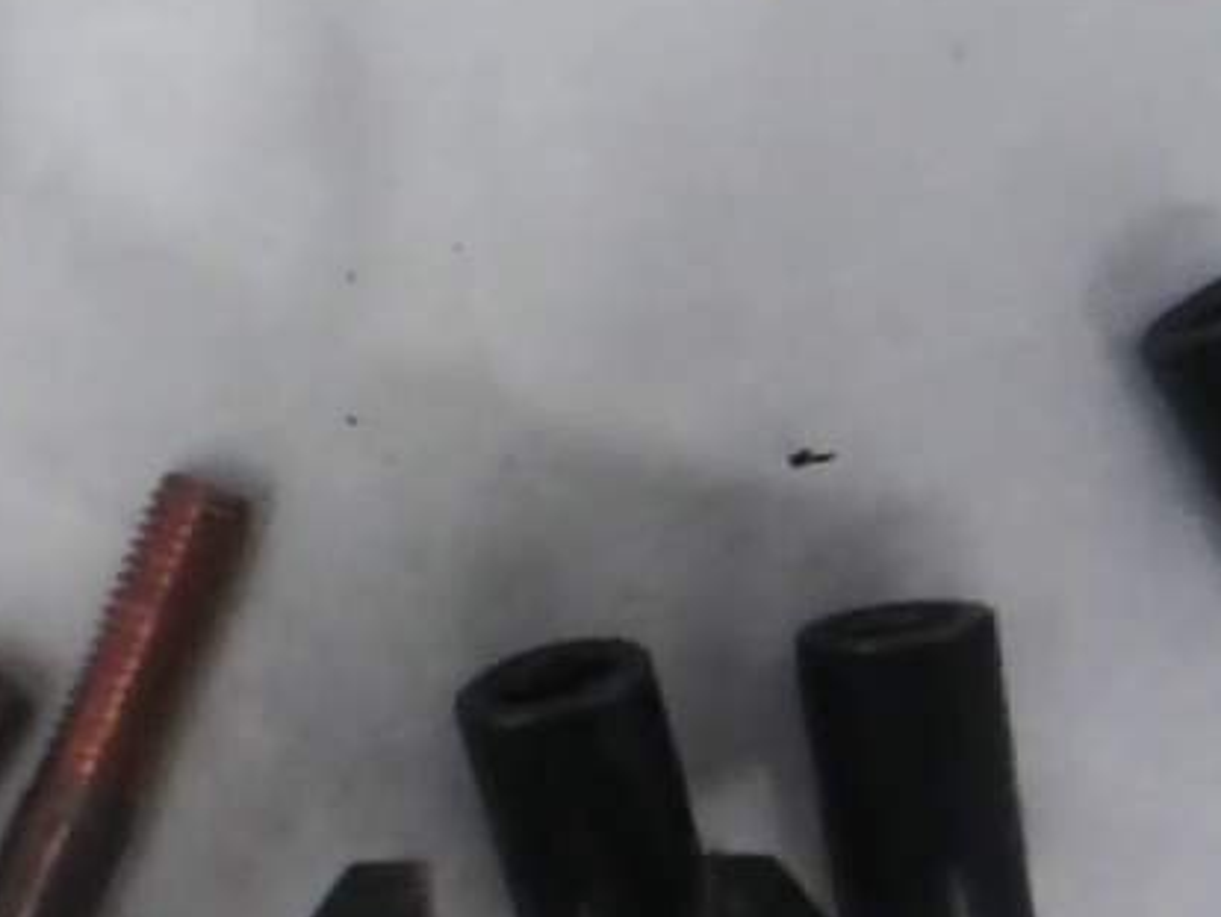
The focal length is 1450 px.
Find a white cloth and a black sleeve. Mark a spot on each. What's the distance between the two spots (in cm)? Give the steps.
White cloth: pixel (491, 178), depth ≈ 13.7 cm
Black sleeve: pixel (582, 800), depth ≈ 12.4 cm
Gap across the image ≈ 5.7 cm
Depth gap = 13.7 − 12.4 = 1.3 cm
Straight-line distance = √(gap across the image² + depth gap²) = √(5.7² + 1.3²) = 5.8 cm
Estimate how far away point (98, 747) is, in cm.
13.0
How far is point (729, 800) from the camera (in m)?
0.147
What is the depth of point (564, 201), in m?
0.138
